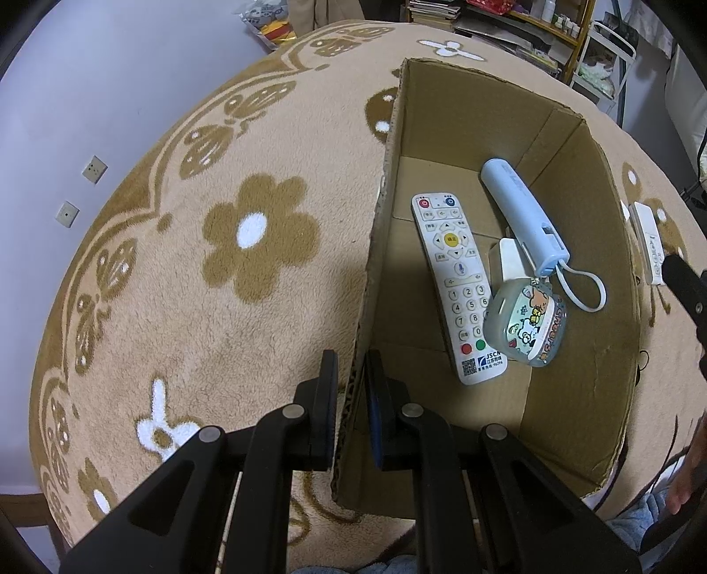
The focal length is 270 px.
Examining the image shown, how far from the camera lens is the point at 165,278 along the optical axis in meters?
0.22

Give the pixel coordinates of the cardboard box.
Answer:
(376, 247)

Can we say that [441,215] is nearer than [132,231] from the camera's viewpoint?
Yes

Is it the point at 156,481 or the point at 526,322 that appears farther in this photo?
the point at 526,322

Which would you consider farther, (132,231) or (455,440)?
(132,231)

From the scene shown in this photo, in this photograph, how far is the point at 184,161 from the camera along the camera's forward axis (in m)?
0.27

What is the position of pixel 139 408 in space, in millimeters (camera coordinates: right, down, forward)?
(-200, 115, 184)

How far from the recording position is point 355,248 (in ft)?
0.68

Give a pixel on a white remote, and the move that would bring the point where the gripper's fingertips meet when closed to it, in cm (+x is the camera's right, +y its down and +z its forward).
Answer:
(455, 287), offset (7.3, -3.5, 4.6)

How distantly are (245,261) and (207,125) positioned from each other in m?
0.25

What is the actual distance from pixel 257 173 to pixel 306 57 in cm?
27.7

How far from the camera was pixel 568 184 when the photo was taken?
0.15 m

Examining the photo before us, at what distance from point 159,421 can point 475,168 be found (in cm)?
36.9

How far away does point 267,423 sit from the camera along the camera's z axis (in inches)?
2.77

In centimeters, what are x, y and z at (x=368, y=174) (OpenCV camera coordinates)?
(1.7, -10.0, 22.4)

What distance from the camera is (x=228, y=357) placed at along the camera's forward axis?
0.19 meters

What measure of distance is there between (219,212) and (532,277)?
26.4 centimetres

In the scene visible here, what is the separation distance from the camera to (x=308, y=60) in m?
0.31

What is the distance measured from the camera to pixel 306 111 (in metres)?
0.26
